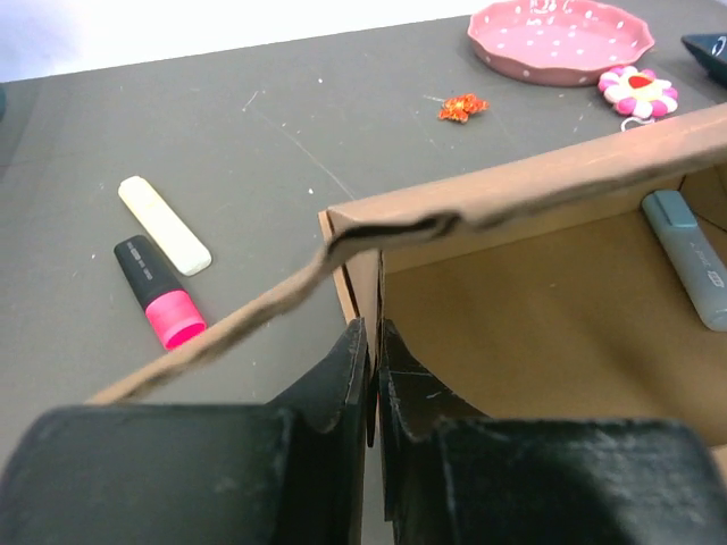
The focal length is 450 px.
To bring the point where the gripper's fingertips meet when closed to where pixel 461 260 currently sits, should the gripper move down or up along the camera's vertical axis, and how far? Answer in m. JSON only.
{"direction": "up", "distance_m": 0.028}

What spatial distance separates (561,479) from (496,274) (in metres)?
0.261

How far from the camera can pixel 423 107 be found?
43.6 cm

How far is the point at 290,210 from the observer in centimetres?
34.7

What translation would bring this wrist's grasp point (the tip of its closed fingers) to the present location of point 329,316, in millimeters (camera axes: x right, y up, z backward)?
(-26, -8, -131)

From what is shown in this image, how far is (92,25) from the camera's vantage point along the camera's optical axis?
1.693 ft

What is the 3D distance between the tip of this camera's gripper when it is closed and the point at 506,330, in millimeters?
131

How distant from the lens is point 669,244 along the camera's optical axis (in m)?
0.273

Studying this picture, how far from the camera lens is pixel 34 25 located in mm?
504

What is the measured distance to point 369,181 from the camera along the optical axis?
0.366m

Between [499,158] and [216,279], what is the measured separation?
25.1 centimetres

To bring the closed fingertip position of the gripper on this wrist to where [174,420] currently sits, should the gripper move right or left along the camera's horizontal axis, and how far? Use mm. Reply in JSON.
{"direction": "left", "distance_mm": 16}

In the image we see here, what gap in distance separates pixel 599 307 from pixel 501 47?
362 millimetres

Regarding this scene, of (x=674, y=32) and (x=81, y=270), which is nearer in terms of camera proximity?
(x=81, y=270)

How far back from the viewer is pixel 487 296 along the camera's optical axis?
0.271 m

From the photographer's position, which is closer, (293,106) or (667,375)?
(667,375)

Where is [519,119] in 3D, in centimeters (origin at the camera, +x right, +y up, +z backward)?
(14.1, 14.5, -41.5)

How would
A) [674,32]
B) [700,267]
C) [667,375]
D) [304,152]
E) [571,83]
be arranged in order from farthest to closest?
[674,32]
[571,83]
[304,152]
[700,267]
[667,375]

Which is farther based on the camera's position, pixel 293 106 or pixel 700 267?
pixel 293 106

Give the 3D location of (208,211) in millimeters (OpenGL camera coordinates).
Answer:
(-127, 49, -349)

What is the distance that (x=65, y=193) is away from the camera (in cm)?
37.1

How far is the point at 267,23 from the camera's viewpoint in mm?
559

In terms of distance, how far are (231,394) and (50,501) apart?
0.760 ft

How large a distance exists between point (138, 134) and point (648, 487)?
1.602ft

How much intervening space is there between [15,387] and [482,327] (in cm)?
27.5

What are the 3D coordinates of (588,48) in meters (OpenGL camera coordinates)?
(0.243, 0.249, -0.485)

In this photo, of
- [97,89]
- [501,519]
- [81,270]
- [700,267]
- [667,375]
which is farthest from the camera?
[97,89]
